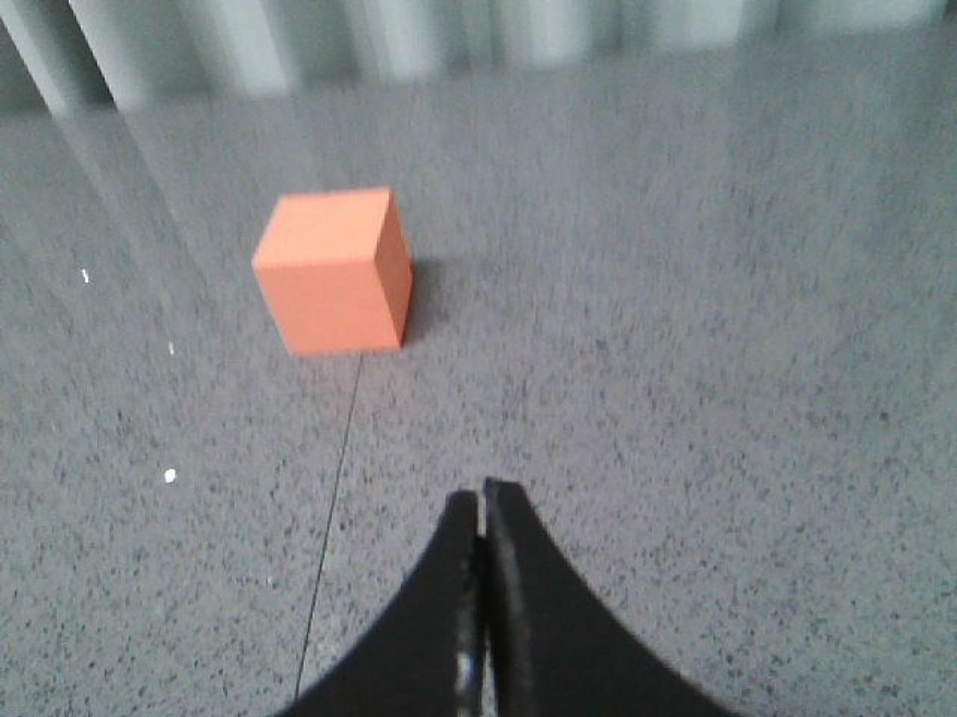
The lateral correction needed for the orange cube at [334, 271] is to the left.
